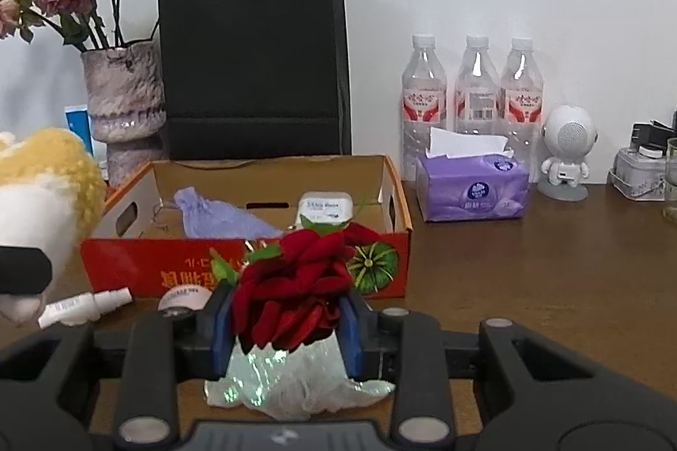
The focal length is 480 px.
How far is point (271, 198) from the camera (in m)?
0.662
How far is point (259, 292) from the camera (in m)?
0.123
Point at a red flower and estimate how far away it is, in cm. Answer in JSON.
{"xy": [287, 296], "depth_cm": 12.3}
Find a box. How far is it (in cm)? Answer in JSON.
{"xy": [472, 186], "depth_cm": 56.1}
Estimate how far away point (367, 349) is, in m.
0.098
